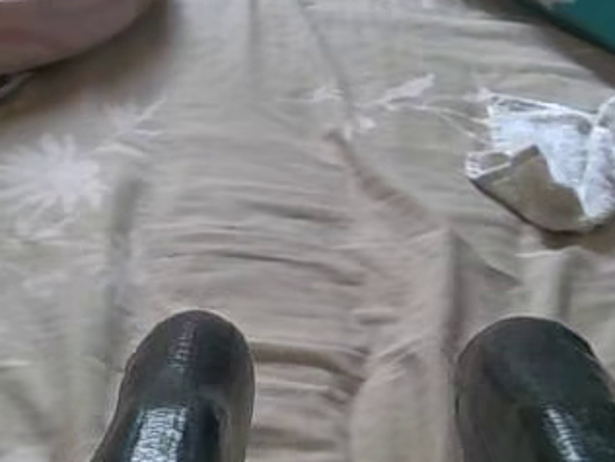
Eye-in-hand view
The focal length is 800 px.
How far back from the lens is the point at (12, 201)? About 53.3 centimetres.
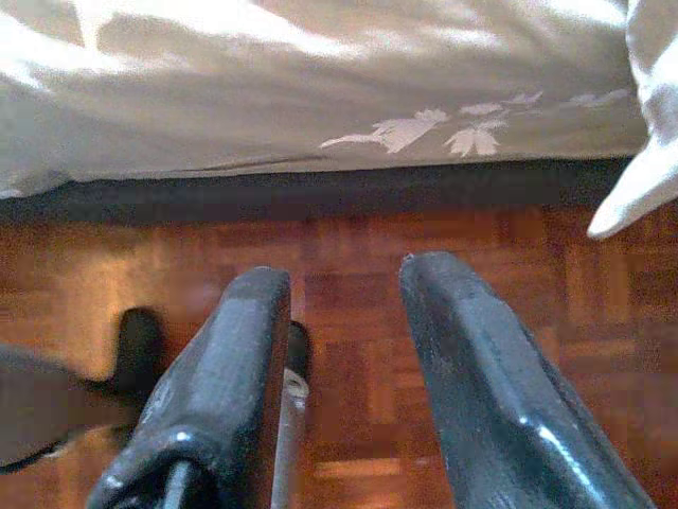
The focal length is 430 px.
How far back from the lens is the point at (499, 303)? About 7.1 centimetres.
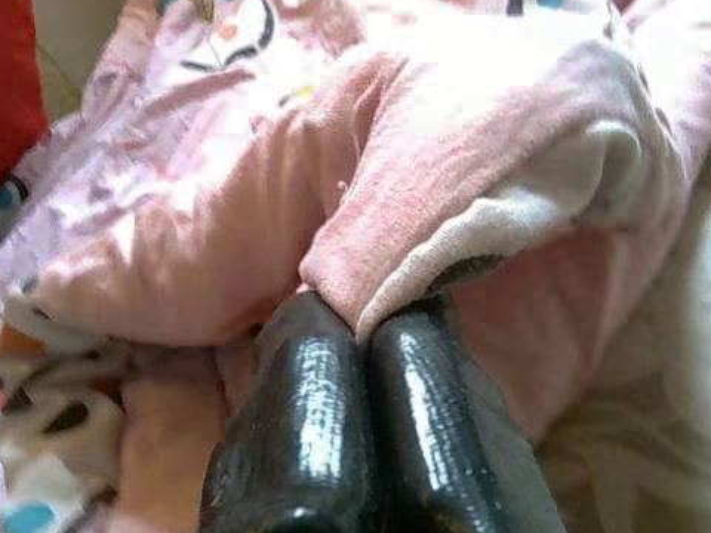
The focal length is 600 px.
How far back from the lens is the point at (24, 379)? About 25.7 centimetres.
